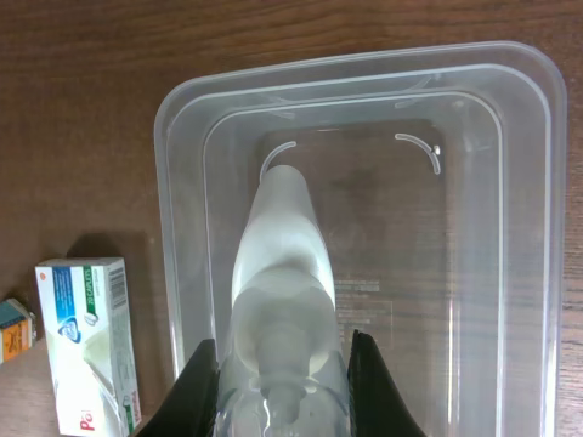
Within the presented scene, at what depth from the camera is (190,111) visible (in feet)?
0.467

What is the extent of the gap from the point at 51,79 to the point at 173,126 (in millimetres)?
180

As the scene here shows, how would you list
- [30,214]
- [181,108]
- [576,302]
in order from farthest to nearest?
[30,214]
[576,302]
[181,108]

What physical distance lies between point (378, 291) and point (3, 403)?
31.1 cm

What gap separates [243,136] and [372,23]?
0.096 m

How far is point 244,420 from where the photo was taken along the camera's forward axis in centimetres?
6.8

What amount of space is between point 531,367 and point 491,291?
48 mm

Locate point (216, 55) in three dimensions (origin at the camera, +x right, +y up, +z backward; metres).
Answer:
(-0.046, 0.100, -0.236)

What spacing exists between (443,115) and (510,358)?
0.142 metres

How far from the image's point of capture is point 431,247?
9.12 inches

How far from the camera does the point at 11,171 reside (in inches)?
10.63

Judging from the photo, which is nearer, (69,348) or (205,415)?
(205,415)

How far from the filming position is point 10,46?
0.845ft

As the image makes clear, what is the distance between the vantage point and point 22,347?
27.0cm

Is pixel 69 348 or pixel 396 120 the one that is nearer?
pixel 396 120

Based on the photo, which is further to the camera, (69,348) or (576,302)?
(69,348)

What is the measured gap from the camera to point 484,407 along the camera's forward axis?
0.784ft

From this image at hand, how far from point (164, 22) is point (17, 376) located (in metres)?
0.290

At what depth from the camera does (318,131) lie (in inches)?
9.14

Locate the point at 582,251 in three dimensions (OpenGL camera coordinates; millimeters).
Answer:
(153, -18, -220)

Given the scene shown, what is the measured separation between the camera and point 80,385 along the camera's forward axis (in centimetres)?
25.0

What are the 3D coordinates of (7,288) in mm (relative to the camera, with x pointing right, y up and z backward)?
(-218, -54, -284)

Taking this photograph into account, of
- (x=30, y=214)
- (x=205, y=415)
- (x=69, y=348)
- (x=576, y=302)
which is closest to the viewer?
(x=205, y=415)
